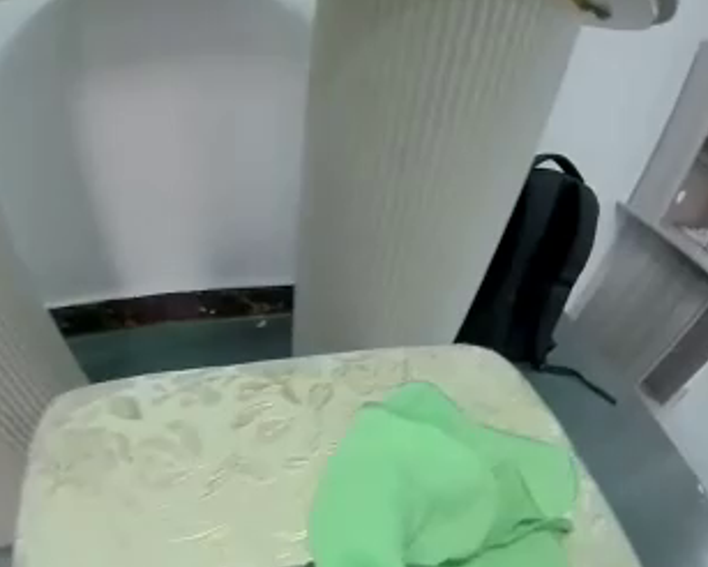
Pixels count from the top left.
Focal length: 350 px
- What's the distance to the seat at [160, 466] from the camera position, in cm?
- 13.8 centimeters
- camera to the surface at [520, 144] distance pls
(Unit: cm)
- 36.4 centimeters
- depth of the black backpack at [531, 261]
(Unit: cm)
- 78.7 centimeters
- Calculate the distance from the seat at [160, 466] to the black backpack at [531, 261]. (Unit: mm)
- 836 millimeters
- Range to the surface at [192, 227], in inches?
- 29.3 inches
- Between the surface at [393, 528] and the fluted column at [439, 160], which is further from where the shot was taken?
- The fluted column at [439, 160]
